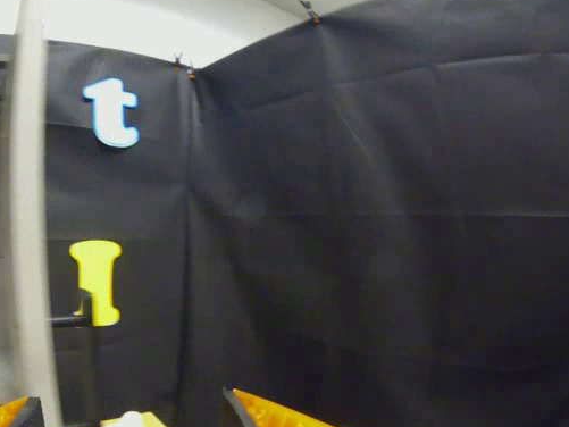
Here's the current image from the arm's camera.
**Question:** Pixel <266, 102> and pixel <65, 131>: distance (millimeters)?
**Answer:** Around 603 mm, point to point.

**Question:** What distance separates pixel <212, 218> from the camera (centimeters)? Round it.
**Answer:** Roughly 120 cm from the viewpoint.

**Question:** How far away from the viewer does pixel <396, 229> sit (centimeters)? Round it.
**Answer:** About 81 cm from the camera.

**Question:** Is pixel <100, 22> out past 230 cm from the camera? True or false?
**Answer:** false

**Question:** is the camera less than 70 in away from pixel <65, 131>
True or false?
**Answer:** true

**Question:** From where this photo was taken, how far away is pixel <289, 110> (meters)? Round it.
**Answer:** About 1.02 m from the camera.

